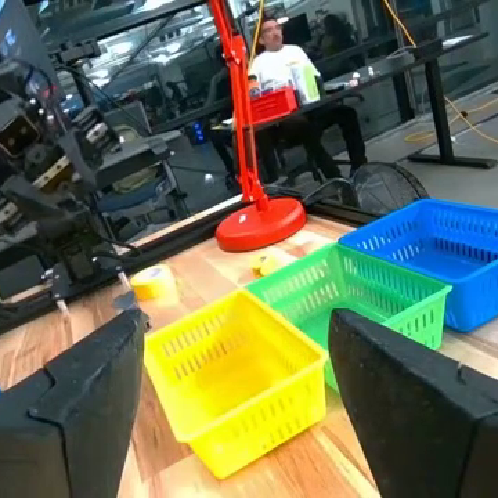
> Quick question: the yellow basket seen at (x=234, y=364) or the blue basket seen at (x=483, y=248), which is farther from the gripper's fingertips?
the blue basket
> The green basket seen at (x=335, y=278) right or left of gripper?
right
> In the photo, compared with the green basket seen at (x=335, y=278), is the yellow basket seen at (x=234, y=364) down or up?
down
